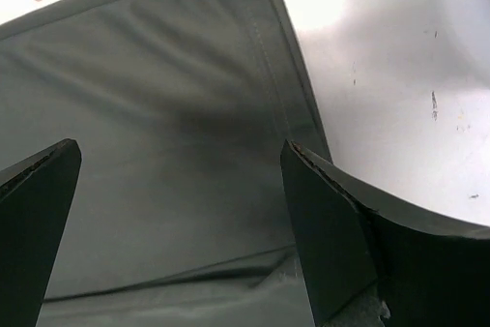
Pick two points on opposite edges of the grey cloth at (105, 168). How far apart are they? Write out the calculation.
Physical span: about 19.1 cm
Edges: (51, 5), (144, 284)
Span in the image = sqrt((144 - 51)^2 + (284 - 5)^2) = 294 px
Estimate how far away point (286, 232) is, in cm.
22.7
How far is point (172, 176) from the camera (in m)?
0.23
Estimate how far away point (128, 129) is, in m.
0.23
